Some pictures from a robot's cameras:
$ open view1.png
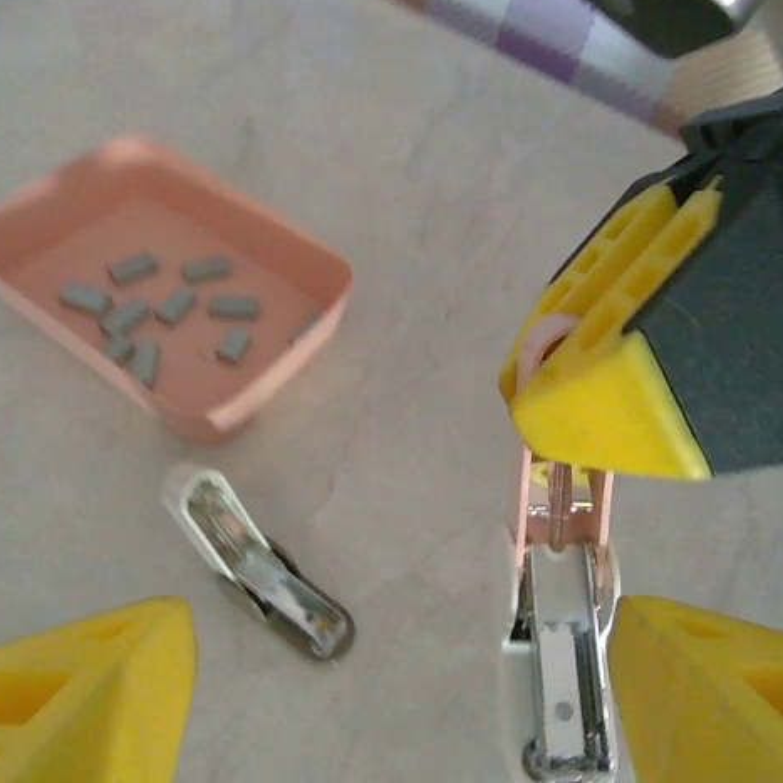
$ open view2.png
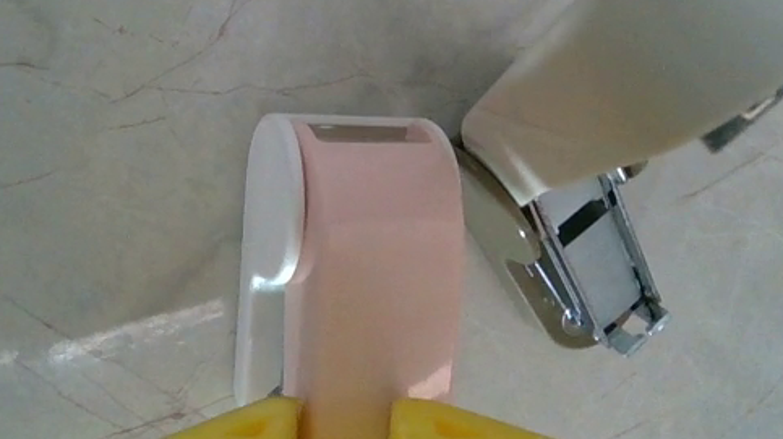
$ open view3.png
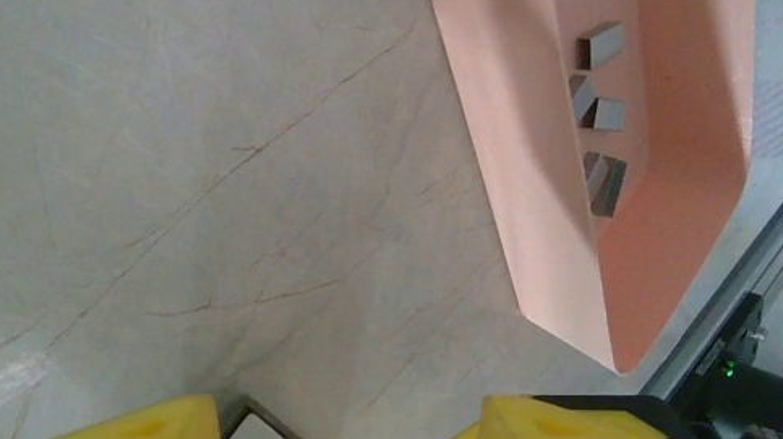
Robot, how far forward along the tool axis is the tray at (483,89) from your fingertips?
~0.118m
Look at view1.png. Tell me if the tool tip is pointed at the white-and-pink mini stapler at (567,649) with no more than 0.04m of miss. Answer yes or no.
no
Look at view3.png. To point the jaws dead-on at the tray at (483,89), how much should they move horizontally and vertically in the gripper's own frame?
right 0.042m and up 0.015m
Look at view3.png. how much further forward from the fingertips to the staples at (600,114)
~0.178m
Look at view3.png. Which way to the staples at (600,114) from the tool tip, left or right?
right
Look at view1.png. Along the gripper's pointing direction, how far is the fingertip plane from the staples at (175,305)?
~0.293m
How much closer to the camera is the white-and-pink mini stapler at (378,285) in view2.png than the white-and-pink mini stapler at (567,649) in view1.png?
0.069m
